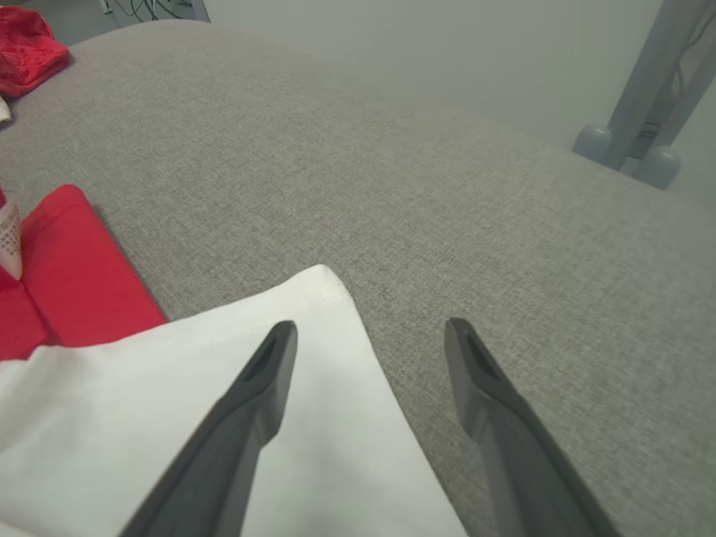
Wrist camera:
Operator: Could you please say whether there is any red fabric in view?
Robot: Yes, there is.
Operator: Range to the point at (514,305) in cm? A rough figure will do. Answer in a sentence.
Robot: That's 14cm.
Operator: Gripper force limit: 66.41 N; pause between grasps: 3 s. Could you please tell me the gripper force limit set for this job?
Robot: It is 66.41 N.
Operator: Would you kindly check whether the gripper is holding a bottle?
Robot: No, it isn't.
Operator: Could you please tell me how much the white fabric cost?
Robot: I'm sorry, but the photo can't show what the white fabric cost.
